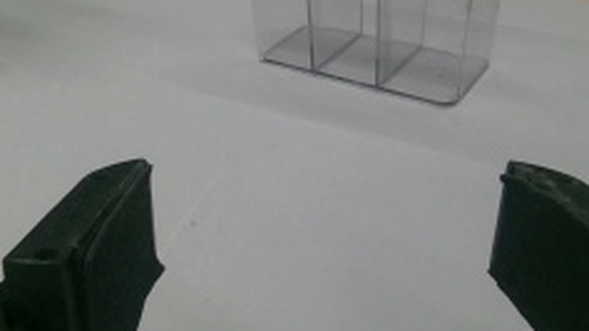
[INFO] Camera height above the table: 15 cm
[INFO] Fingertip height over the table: 8 cm
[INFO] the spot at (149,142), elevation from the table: 0 cm
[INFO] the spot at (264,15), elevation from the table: 3 cm
